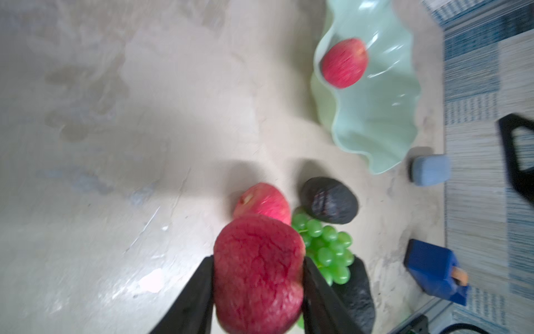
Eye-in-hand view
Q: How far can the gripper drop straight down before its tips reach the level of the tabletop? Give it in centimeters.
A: around 10.4 centimetres
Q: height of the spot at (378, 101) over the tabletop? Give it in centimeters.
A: around 2.3 centimetres
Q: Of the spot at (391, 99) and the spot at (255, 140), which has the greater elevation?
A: the spot at (391, 99)
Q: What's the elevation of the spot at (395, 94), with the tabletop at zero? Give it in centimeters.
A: around 4.2 centimetres
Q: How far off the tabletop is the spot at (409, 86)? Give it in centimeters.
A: around 5.8 centimetres
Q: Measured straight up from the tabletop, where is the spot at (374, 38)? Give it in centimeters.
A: around 3.8 centimetres
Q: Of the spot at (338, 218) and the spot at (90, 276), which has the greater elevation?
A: the spot at (338, 218)
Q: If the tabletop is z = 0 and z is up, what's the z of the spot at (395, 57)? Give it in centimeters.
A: around 4.9 centimetres
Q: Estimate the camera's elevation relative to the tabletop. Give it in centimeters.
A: around 18.7 centimetres
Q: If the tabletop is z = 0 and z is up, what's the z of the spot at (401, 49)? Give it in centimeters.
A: around 5.7 centimetres
